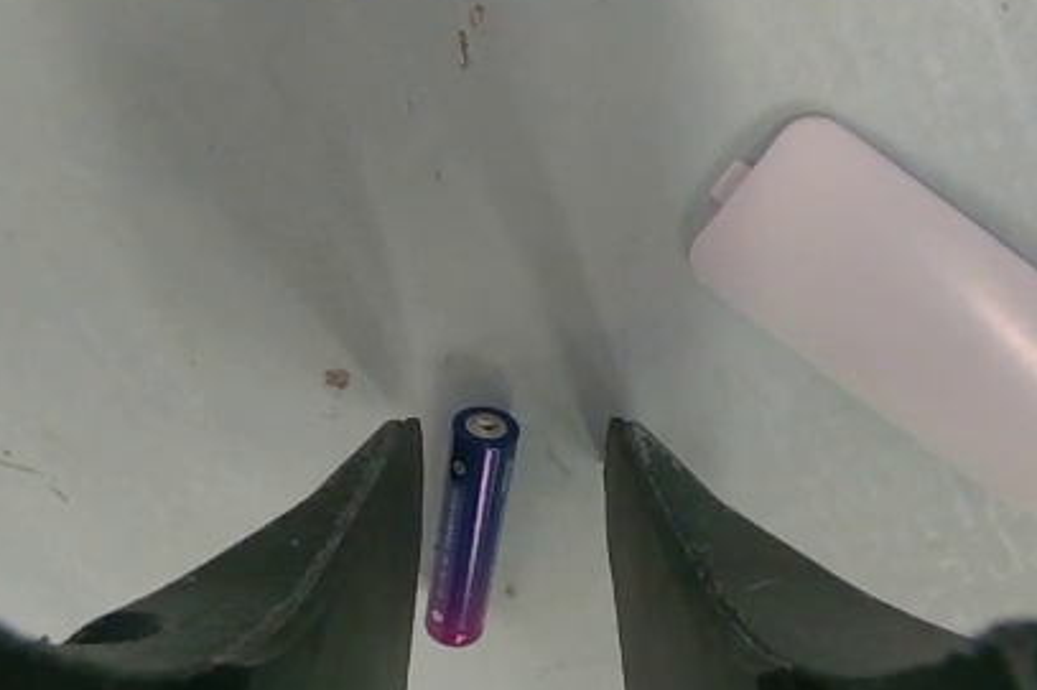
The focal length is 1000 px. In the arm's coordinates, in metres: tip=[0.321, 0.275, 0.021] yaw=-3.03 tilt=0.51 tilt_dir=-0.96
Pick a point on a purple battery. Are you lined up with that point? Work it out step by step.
Purple battery: pixel (470, 528)
Spot straight below the gripper: (515, 442)
Gap right in the picture ~ -0.007 m
Gap up in the picture ~ -0.015 m
Picture right, in the arm's axes = (cos(yaw), sin(yaw)) = (cos(-3.03), sin(-3.03)) = (-0.994, -0.111)
Picture up, in the arm's axes = (-sin(yaw), cos(yaw)) = (0.111, -0.994)
Move = gap right * picture right + gap up * picture up = -0.007 * (-0.994, -0.111) + (-0.015) * (0.111, -0.994) = (0.005, 0.016) m
Goal = tip + move = (0.321, 0.275) + (0.005, 0.016) = (0.326, 0.291) m
Distance to move = sqrt(0.005**2 + 0.016**2) = 0.017 m
Lined up (within 0.02 m)? 0.017 < 0.02, so yes
